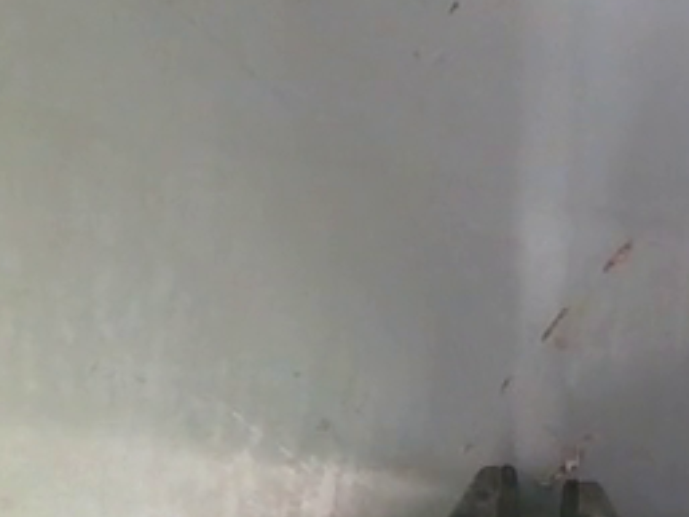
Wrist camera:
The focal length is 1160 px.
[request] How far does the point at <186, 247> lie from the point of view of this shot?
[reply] ~5.2 in.
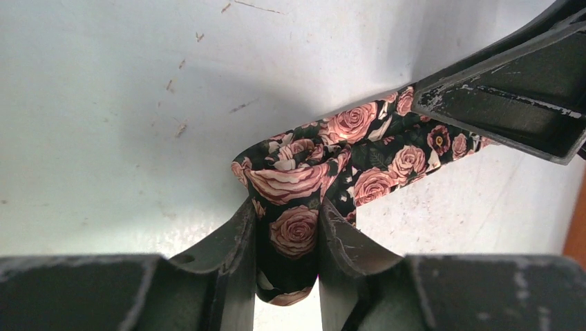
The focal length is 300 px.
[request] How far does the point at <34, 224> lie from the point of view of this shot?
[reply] ~4.9 in.
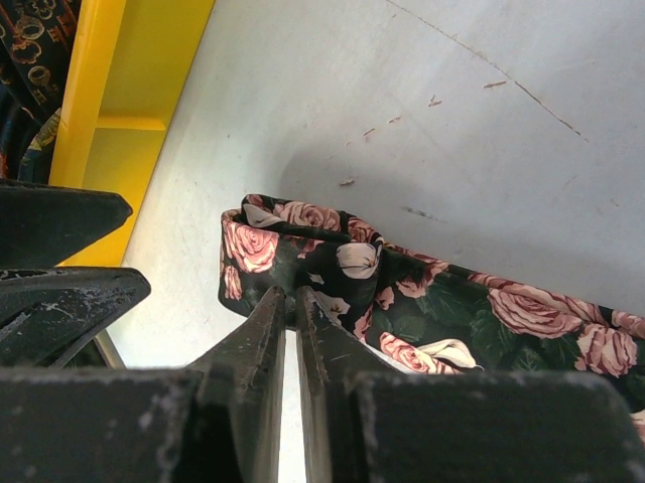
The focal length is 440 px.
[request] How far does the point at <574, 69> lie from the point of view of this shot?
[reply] ~4.8 in.
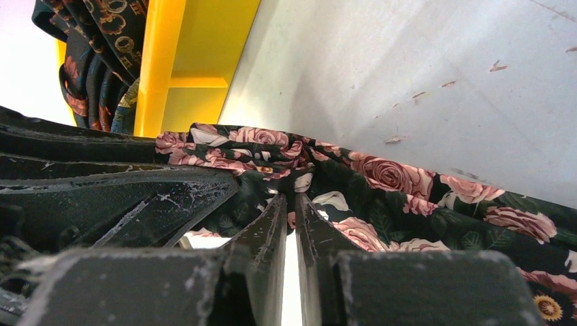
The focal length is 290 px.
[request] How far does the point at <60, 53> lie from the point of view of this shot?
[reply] ~13.3 in.
